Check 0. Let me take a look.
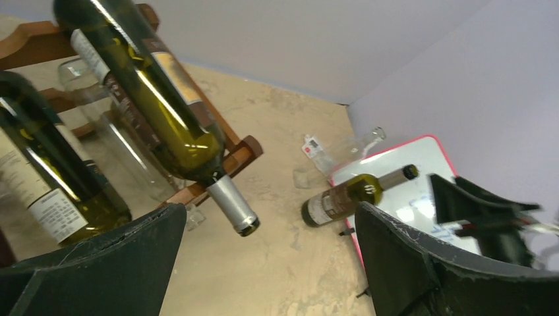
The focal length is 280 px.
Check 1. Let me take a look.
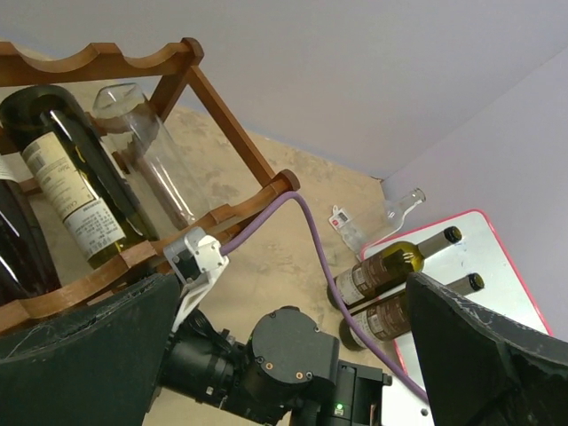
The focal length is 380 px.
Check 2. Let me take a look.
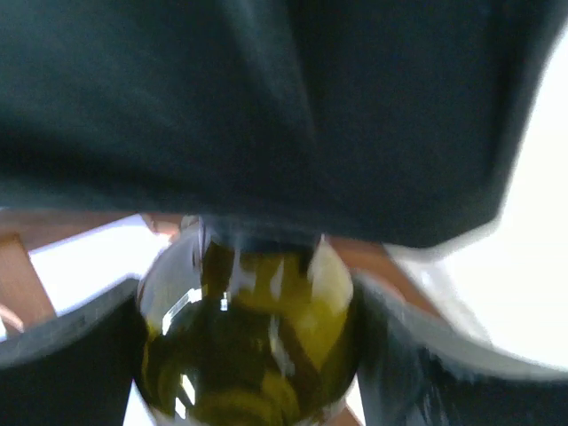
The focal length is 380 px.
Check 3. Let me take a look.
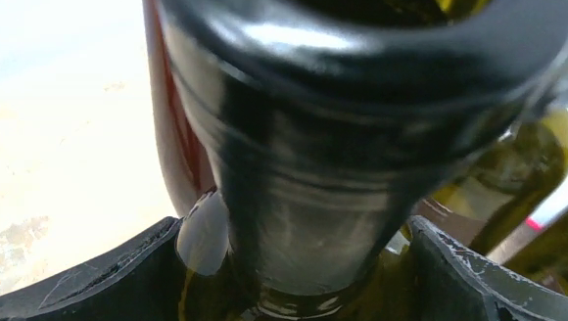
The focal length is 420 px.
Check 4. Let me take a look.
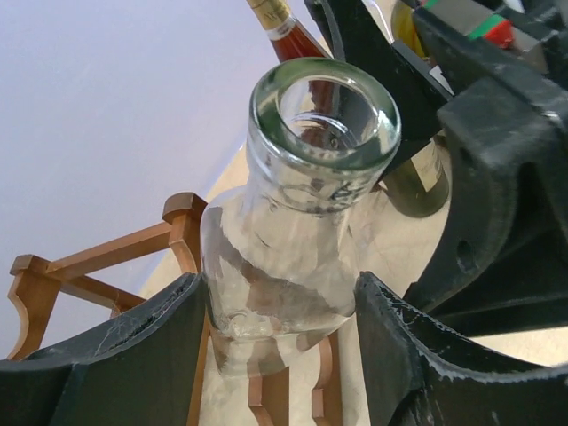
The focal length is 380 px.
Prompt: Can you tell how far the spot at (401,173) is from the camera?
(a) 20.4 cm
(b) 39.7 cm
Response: (b)

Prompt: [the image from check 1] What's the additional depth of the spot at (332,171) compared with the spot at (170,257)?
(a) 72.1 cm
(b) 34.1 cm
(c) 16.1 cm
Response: (a)

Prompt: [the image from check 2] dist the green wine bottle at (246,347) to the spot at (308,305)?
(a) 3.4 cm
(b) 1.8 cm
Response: (b)

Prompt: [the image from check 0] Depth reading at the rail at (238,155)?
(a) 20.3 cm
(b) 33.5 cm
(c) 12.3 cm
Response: (b)

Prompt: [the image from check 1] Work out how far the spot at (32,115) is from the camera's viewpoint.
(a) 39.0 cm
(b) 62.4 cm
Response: (a)

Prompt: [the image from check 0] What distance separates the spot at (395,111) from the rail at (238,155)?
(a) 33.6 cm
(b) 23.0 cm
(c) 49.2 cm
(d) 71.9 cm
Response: (d)

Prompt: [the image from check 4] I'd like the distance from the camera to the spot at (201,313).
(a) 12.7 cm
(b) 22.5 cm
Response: (a)

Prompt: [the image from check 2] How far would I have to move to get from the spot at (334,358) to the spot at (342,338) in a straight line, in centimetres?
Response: 0.6 cm

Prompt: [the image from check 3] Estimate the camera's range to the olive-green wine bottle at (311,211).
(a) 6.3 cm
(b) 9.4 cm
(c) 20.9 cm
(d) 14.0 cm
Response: (a)

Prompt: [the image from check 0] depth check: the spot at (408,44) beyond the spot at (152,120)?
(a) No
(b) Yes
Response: (b)

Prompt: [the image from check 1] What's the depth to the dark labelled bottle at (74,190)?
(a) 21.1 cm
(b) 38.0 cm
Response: (b)

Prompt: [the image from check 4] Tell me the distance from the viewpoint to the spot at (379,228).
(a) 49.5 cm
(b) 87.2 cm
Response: (a)

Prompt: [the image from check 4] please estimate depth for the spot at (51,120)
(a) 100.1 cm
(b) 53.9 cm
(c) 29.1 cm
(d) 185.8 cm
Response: (b)

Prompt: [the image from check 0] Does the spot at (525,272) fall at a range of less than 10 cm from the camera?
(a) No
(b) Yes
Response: (b)

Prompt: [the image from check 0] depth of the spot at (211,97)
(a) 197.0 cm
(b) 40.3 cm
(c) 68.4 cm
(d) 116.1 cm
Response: (c)

